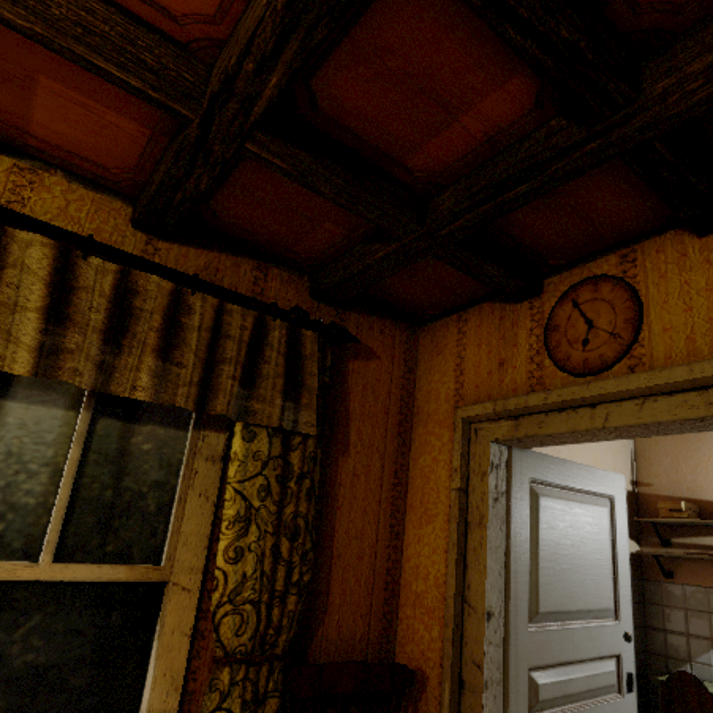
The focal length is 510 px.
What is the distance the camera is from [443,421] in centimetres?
269

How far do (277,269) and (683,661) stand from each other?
163 inches

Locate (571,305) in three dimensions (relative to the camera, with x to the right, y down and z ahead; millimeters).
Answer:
(974, -225, 2201)

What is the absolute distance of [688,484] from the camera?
3.89 meters

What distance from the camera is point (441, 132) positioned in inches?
65.8

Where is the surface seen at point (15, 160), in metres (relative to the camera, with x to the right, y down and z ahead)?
(-1.26, -0.73, 2.07)

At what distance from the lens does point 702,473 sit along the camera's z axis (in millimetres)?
3828

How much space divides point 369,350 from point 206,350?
0.99m

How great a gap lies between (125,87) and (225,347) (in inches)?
37.0

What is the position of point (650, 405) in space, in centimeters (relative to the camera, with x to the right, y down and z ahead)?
(110, 18, 177)

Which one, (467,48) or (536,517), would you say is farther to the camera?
(536,517)

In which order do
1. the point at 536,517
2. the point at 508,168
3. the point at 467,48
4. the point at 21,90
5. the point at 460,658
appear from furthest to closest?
the point at 536,517 → the point at 460,658 → the point at 21,90 → the point at 508,168 → the point at 467,48

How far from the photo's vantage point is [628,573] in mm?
2772

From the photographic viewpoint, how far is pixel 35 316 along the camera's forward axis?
180 cm

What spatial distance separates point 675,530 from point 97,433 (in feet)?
13.8

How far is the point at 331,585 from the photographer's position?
2396mm

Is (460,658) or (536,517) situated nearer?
(460,658)

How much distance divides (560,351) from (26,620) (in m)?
2.26

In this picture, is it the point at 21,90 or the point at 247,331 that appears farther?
the point at 247,331

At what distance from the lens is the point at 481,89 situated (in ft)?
4.91

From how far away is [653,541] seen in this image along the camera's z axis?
399cm

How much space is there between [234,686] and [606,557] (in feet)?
6.61

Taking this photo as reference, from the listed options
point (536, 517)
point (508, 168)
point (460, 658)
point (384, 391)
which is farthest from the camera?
point (384, 391)
